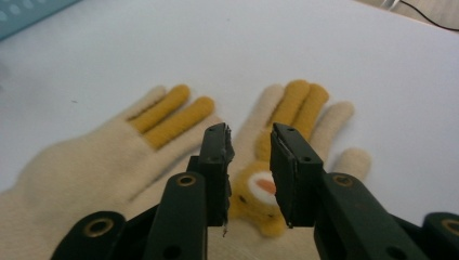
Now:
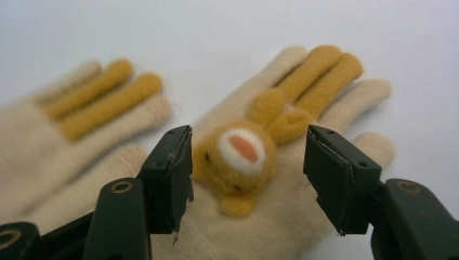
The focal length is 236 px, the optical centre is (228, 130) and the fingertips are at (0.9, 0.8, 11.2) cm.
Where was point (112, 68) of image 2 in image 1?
[175, 92]
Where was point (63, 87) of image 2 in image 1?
[142, 107]
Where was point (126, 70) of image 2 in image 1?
[186, 94]
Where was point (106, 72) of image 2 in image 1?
[171, 95]
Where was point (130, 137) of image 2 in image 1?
[197, 146]
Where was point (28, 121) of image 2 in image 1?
[125, 133]
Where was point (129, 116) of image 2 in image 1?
[194, 130]
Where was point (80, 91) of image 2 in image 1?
[155, 110]
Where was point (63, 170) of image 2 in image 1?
[152, 171]
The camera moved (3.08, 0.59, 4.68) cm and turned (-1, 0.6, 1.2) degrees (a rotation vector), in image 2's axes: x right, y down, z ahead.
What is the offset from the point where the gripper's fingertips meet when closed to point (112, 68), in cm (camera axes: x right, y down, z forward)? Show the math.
Same point in image 1: (175, 92)
Lens distortion: small
Without the rotation = (175, 92) rotated by (1, -0.6, -1.2) degrees = (171, 89)
Shift in x = 171 − 112 = 59 px
Pixels from centre = 171 − 228 = -57 px
Depth = (focal length × move right − pixels from centre × move ahead) / shift = (236 × 3.08 − (-57) × 4.68) / 59 = (726.88 − (-266.76)) / 59 = 993.64 / 59 = 16.8 cm
Right of the camera = (x − centre x) × depth / focal length = (112 − 228) × 16.8 / 236 = -8.3 cm
Down from the camera = (y − centre y) × depth / focal length = (68 − 130) × 16.8 / 236 = -4.4 cm
From the fingertips = (right, down, depth) − fingertips = (-8.3, -4.4, 16.8) − (0.9, 0.8, 11.2) = (-9.2, -5.2, 5.6) cm
Between the fingers? no
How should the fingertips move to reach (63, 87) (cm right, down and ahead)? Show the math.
Same point in image 1: (142, 107)
Lens distortion: small
Without the rotation = (142, 107) rotated by (1, -0.6, -1.2) degrees = (139, 105)
Shift in x = 139 − 63 = 76 px
Pixels from centre = 139 − 228 = -89 px
Depth = (focal length × move right − pixels from centre × move ahead) / shift = (236 × 3.08 − (-89) × 4.68) / 76 = (726.88 − (-416.52)) / 76 = 1143.4 / 76 = 15.0 cm
Right of the camera = (x − centre x) × depth / focal length = (63 − 228) × 15.0 / 236 = -10.5 cm
Down from the camera = (y − centre y) × depth / focal length = (87 − 130) × 15.0 / 236 = -2.7 cm
From the fingertips = (right, down, depth) − fingertips = (-10.5, -2.7, 15.0) − (0.9, 0.8, 11.2) = (-11.4, -3.5, 3.8) cm
Between the fingers? no
